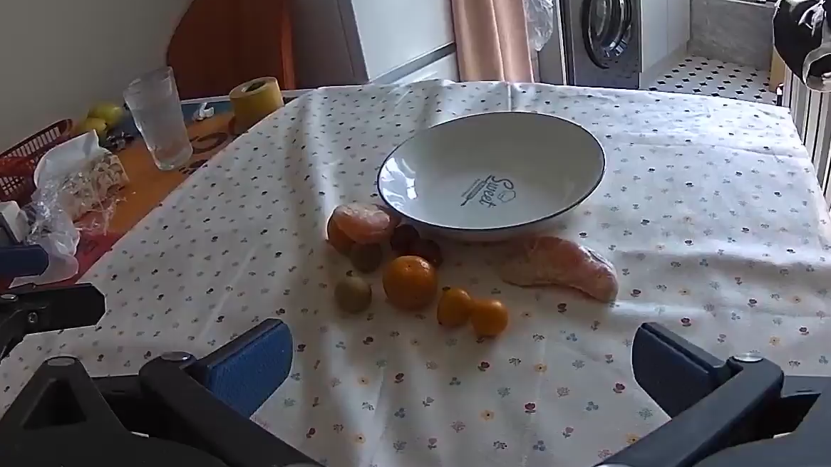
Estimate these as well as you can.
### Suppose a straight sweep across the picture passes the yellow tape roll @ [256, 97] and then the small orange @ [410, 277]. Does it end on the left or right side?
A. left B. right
B.

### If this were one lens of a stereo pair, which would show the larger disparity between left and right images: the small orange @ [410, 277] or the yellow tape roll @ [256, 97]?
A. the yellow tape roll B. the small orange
B.

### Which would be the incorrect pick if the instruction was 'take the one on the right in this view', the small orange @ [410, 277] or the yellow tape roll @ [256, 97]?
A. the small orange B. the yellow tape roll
B.

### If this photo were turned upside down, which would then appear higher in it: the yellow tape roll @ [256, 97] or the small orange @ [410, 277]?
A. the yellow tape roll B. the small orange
B.

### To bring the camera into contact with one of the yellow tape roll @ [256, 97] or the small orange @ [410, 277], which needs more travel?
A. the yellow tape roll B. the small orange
A.

